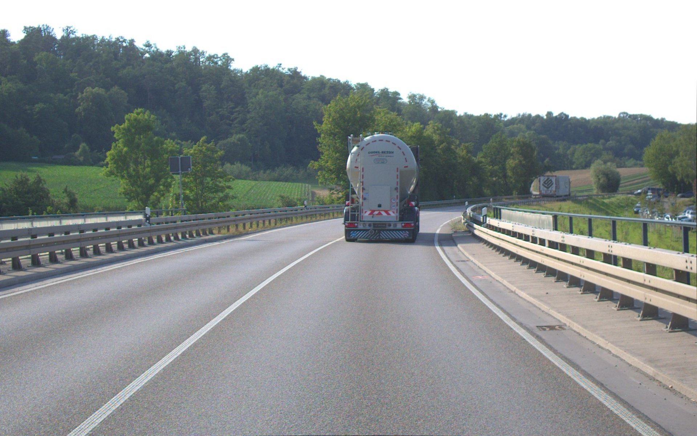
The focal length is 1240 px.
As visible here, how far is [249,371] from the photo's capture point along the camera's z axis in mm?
11103

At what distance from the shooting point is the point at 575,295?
60.7 ft

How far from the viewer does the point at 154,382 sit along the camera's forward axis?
1046cm

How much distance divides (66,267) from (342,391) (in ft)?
52.9

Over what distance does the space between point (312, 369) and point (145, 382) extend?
1583mm

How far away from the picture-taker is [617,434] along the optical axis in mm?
8304

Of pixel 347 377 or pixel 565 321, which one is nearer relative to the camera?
pixel 347 377

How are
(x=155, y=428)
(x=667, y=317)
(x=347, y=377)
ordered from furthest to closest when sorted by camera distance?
1. (x=667, y=317)
2. (x=347, y=377)
3. (x=155, y=428)

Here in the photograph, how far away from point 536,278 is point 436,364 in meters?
11.2

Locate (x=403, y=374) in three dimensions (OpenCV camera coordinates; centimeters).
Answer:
(50, 141, 1097)

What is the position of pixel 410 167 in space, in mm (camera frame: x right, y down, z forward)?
(2188, -1568, 42549)

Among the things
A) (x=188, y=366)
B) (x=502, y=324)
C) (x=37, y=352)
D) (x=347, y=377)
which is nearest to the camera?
(x=347, y=377)

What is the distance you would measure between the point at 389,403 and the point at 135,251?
2401 centimetres

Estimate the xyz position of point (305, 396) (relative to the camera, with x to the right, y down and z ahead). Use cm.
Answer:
(-32, 143, 981)

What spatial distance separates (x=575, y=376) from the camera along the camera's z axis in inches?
436

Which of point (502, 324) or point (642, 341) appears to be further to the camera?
point (502, 324)

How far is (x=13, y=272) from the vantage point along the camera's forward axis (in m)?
23.1

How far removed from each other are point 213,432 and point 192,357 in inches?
155

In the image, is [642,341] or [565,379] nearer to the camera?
[565,379]

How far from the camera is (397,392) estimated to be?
9984 millimetres

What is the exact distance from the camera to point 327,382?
10463 mm

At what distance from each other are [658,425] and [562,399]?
3.87 ft

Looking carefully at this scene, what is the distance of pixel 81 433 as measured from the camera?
819 cm
